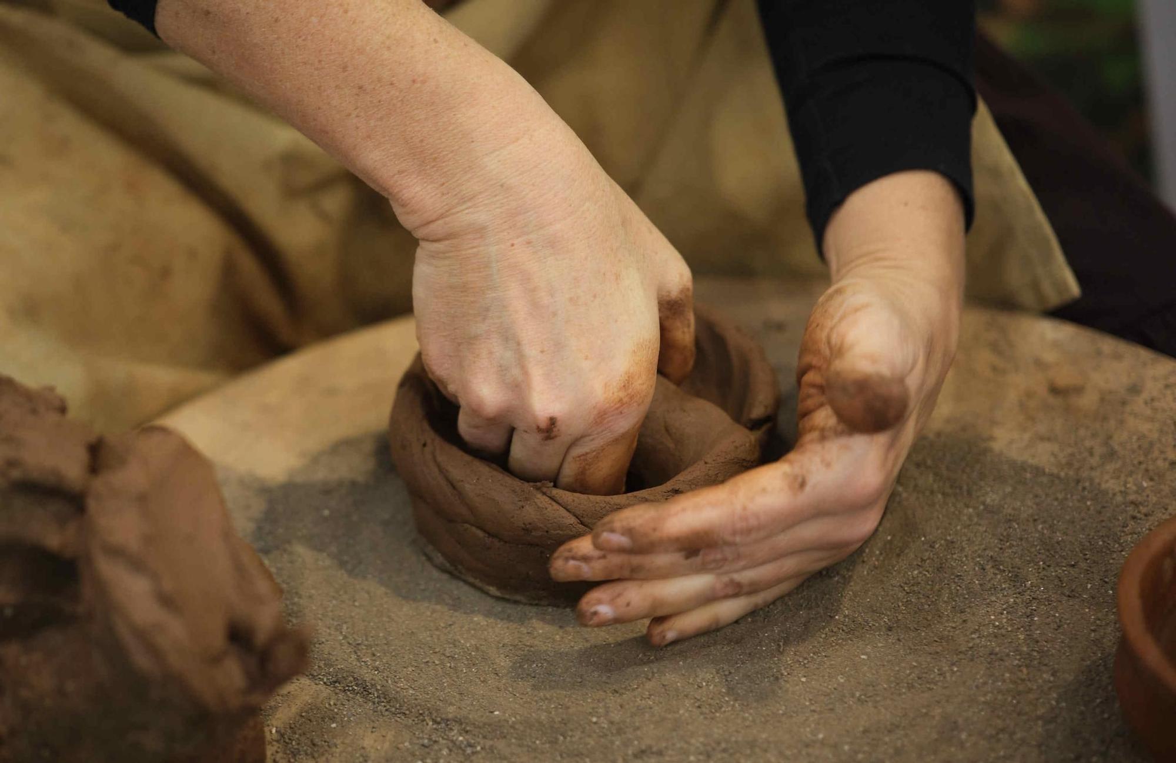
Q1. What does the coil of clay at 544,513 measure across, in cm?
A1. approx. 13.0cm

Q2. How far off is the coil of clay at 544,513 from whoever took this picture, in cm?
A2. approx. 47.5cm

